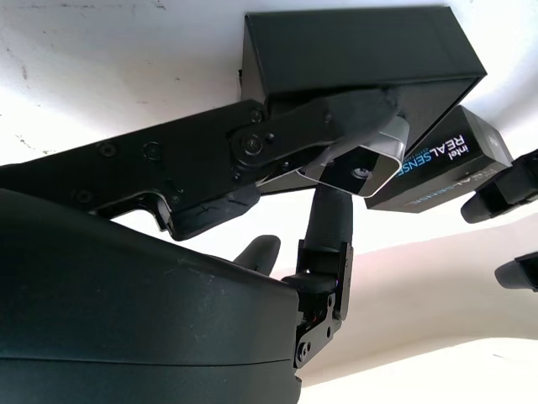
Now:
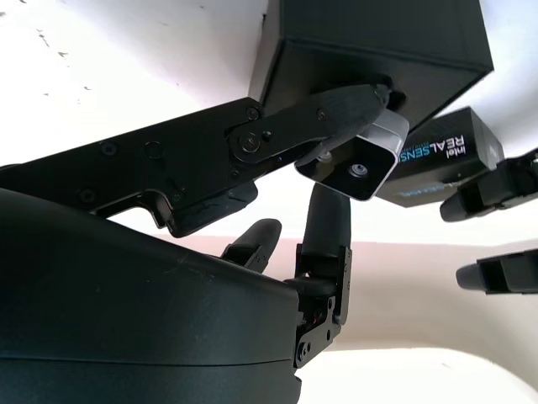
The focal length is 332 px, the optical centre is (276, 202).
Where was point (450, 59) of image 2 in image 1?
[441, 74]
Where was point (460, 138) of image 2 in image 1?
[459, 138]
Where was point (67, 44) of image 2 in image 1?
[52, 141]
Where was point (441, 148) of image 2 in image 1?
[442, 151]
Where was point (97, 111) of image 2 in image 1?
hidden
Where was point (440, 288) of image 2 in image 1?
[466, 276]
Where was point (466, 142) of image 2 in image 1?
[466, 140]
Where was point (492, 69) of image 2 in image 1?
[485, 74]
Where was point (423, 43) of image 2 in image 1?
[410, 65]
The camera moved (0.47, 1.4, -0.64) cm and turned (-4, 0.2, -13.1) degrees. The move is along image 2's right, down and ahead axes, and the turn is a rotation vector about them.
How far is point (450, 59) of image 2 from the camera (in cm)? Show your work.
In image 1: (441, 74)
Lens distortion: small
Corrected for the turn = (441, 74) rotated by (4, -0.2, 13.1) degrees = (472, 89)
Shift in y = 89 - 59 = 30 px
Pixels from centre = 89 - 202 = -113 px
Depth = (focal length * move down - pixels from centre * move ahead) / shift = (332 * 1.4 - (-113) * (-0.64)) / 30 = (464.8 - 72.32) / 30 = 392.48 / 30 = 13.1 cm
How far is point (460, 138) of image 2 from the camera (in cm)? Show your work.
In image 1: (459, 138)
Lens distortion: small
Corrected for the turn = (459, 138) rotated by (4, -0.2, 13.1) degrees = (472, 158)
Shift in y = 158 - 138 = 20 px
Pixels from centre = 158 - 202 = -44 px
Depth = (focal length * move down - pixels from centre * move ahead) / shift = (332 * 1.4 - (-44) * (-0.64)) / 20 = (464.8 - 28.16) / 20 = 436.64 / 20 = 21.8 cm
